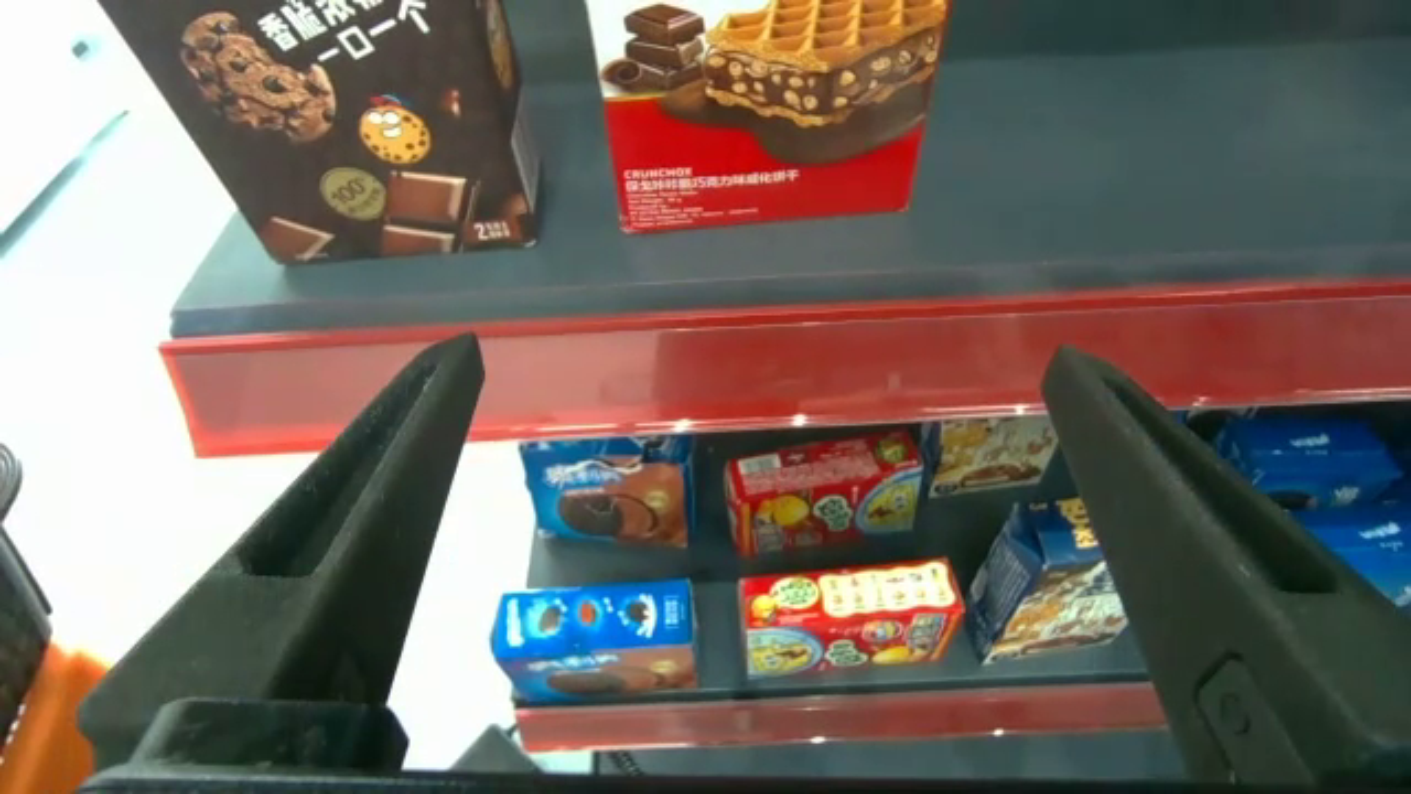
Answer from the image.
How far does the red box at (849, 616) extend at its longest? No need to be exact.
About 14 centimeters.
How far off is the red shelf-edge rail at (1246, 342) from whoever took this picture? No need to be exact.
About 23 centimeters.
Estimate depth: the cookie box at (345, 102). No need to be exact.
About 20 centimeters.
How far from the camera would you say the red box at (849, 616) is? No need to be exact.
About 48 centimeters.
